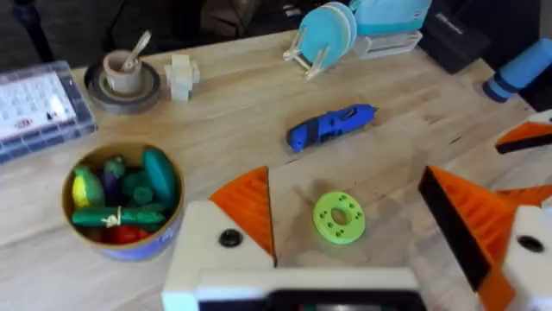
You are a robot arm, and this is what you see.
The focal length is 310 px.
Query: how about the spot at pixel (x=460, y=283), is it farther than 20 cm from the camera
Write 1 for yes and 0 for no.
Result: 1
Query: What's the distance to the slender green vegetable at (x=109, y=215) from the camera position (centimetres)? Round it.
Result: Roughly 38 cm.
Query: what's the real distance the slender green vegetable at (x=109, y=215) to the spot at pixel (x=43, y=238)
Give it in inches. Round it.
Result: Roughly 5 in.
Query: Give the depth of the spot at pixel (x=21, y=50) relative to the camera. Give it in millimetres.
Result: Roughly 1472 mm from the viewpoint.
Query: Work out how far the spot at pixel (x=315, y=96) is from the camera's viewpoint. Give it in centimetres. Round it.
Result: The spot at pixel (x=315, y=96) sits about 68 cm away.
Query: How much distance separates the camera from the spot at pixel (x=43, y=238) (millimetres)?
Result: Maybe 426 mm.
